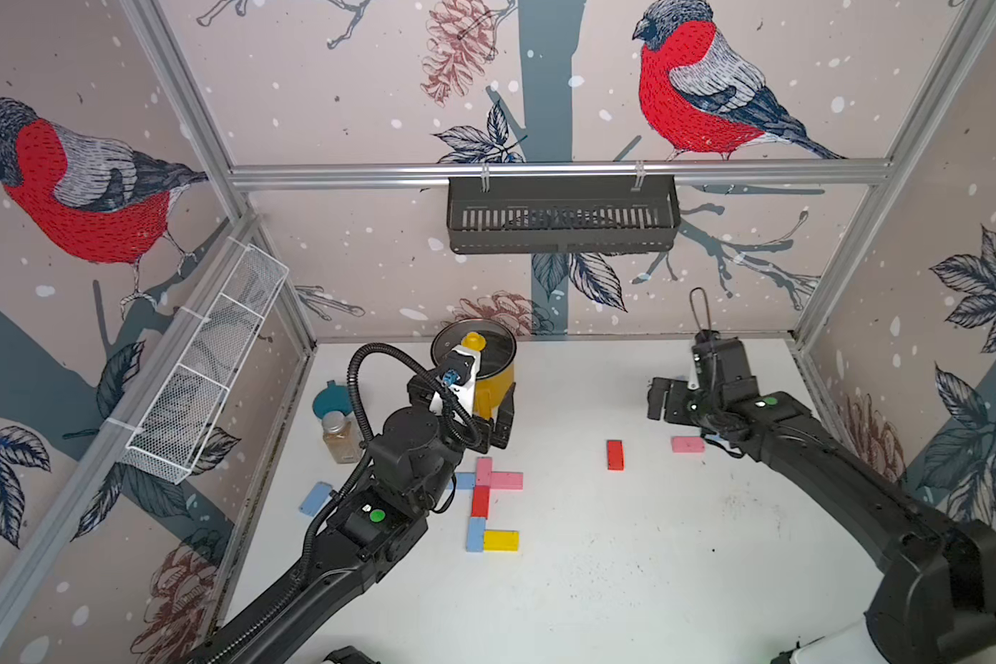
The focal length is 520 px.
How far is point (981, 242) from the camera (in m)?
0.739
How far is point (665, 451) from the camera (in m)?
1.038
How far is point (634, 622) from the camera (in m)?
0.829
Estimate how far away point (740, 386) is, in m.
0.666
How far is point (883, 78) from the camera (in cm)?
84.7
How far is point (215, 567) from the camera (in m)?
0.929
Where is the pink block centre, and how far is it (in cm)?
(499, 481), 98.6 cm
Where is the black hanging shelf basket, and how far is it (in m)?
(502, 216), 1.083 m
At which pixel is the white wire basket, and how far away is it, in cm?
(164, 436), 79.3 cm
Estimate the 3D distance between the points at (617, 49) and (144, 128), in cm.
73.6
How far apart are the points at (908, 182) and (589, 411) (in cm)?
71.2
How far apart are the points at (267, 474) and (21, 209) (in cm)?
60.4
